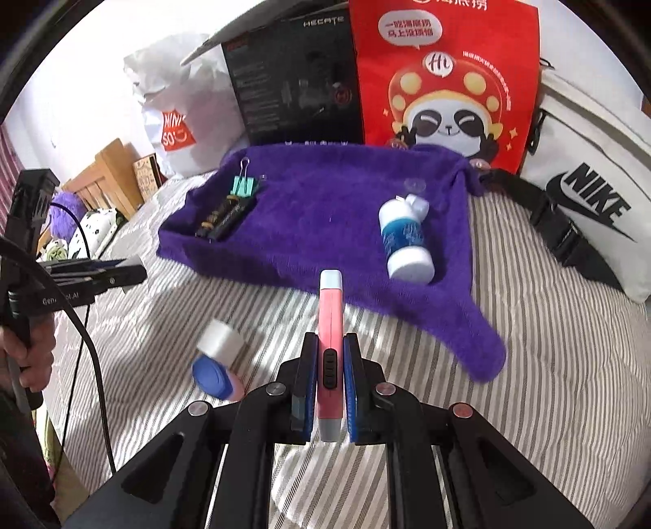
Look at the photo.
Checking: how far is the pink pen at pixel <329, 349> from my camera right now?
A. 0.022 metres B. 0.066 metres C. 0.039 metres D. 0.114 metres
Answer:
D.
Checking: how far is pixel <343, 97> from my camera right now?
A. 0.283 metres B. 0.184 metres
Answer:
A.
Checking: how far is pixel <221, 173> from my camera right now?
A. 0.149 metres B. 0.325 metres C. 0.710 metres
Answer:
B.
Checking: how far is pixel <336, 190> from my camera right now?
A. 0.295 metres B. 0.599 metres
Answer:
A.
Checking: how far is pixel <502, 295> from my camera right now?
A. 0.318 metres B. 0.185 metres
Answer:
B.
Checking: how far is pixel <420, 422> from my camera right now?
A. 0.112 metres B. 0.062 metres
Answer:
B.
